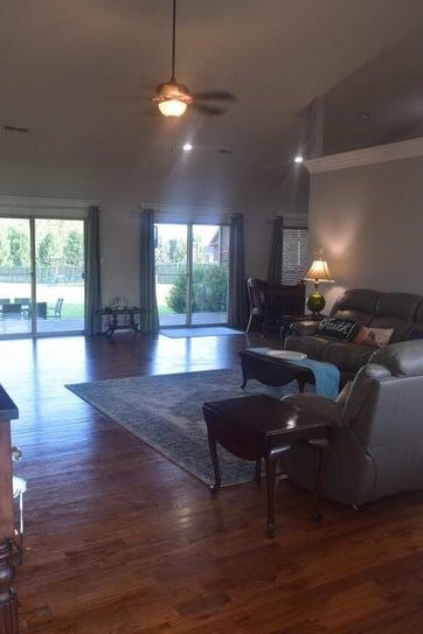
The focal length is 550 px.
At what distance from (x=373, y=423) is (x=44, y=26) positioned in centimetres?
474

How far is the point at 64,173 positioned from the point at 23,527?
21.9 feet

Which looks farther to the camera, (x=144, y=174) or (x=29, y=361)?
(x=144, y=174)

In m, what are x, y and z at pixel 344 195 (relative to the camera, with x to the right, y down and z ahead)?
(1.78, -1.63, 7.43)

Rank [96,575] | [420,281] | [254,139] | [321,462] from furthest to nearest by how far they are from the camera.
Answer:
1. [254,139]
2. [420,281]
3. [321,462]
4. [96,575]

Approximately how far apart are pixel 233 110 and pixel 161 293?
3854 mm

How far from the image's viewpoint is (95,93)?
6.39m

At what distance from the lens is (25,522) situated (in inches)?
115

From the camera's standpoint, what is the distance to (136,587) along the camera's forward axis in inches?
93.0

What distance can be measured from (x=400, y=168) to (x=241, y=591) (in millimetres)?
5620

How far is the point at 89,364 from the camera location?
22.5ft

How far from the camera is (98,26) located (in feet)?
17.4

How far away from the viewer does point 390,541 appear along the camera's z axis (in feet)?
9.10

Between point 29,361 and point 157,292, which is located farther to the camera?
point 157,292

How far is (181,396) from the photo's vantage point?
538cm

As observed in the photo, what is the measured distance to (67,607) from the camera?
7.27 feet

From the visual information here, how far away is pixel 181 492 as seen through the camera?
3.30 meters

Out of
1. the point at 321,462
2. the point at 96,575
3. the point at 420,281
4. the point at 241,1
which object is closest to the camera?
the point at 96,575

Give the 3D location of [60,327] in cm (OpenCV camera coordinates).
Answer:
(-256, 18, 925)

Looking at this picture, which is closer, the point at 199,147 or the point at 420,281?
the point at 420,281

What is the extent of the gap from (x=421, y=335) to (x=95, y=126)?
15.8ft

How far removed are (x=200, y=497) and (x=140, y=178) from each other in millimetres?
6925

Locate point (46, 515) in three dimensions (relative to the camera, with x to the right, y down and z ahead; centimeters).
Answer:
(-91, 109, 298)
